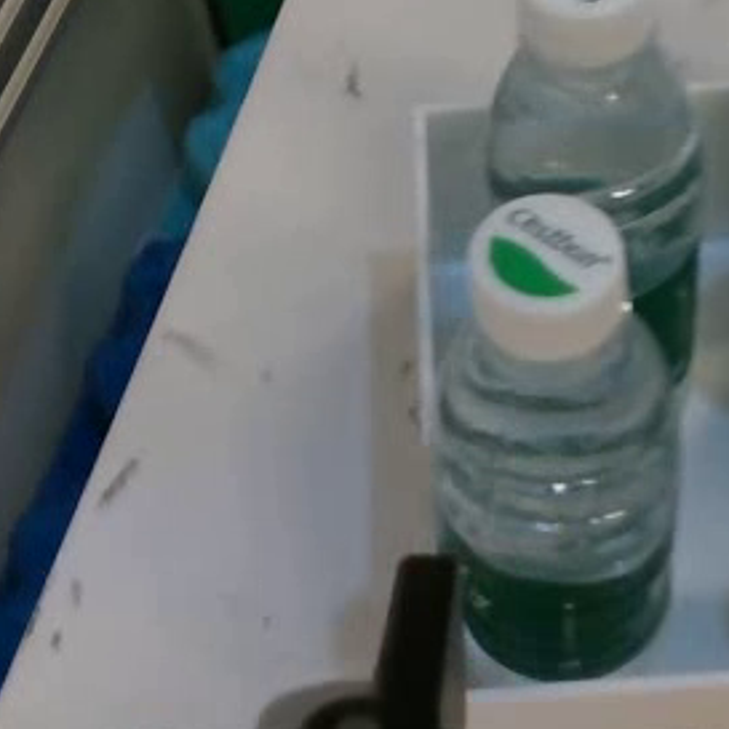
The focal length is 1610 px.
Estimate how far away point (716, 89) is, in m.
0.493
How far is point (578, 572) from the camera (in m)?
0.379
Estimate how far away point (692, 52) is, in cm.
61.2
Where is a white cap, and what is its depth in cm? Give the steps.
Position in the image: (548, 271)
Endpoints: (548, 196), (548, 359)
Size in pixels = 359 - 196 = 163 px
Physical size ~ 3.4 cm
Distance = focal length * physical size / size in pixels = 1610 * 3.4 / 163 = 33.6 cm
